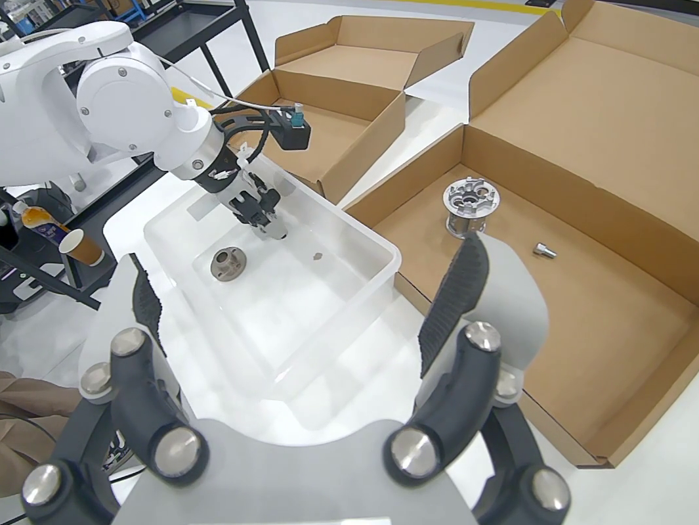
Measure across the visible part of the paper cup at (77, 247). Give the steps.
Physical span ≈ 11.2 cm
Edge pixels: (66, 236), (96, 264)
Span in pixels = √((96 - 66)² + (264 - 236)²) = 41 px
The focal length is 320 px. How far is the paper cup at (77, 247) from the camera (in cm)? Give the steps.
Depth = focal length × physical span / span in pixels = 320 × 11.2 / 41 = 87.4 cm
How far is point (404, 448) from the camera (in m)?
0.055
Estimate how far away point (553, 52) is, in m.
0.402
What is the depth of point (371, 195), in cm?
39.1
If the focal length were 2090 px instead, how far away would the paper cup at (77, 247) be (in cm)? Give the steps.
Depth = focal length × physical span / span in pixels = 2090 × 11.2 / 41 = 570.9 cm
